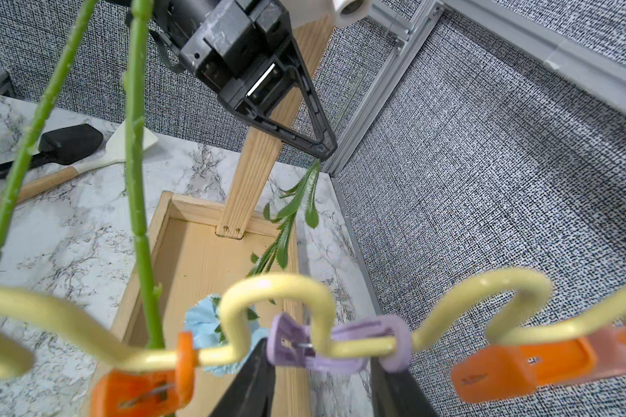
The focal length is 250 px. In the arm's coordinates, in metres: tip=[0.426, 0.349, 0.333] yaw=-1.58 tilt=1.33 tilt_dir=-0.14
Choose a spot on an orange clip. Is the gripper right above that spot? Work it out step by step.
Orange clip: pixel (141, 395)
Spot straight below the gripper: (323, 352)
Offset right in the image ~ -0.055 m
Offset up in the image ~ -0.017 m
Image right, in the arm's axes = (cos(yaw), sin(yaw)) = (cos(-1.58), sin(-1.58)) = (-0.009, -1.000)
Image up, in the arm's axes = (-sin(yaw), cos(yaw)) = (1.000, -0.009)
Move = offset right * image right + offset up * image up = -0.055 * (-0.009, -1.000) + (-0.017) * (1.000, -0.009) = (-0.017, 0.055) m
Goal = tip + move = (0.426, 0.349) + (-0.017, 0.055) = (0.409, 0.404) m
Length of the move = sqrt((-0.017)**2 + 0.055**2) = 0.058 m
Lined up (within 0.02 m)? 0.058 >= 0.02, so no
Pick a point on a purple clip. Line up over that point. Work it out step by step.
Purple clip: pixel (352, 365)
Spot straight below the gripper: (323, 352)
Offset right in the image ~ 0.006 m
Offset up in the image ~ -0.006 m
Image right, in the arm's axes = (cos(yaw), sin(yaw)) = (cos(-1.58), sin(-1.58)) = (-0.009, -1.000)
Image up, in the arm's axes = (-sin(yaw), cos(yaw)) = (1.000, -0.009)
Move = offset right * image right + offset up * image up = 0.006 * (-0.009, -1.000) + (-0.006) * (1.000, -0.009) = (-0.006, -0.006) m
Goal = tip + move = (0.426, 0.349) + (-0.006, -0.006) = (0.420, 0.343) m
Length of the move = sqrt((-0.006)**2 + (-0.006)**2) = 0.008 m
Lined up before moving (within 0.02 m)? 0.008 < 0.02, so yes
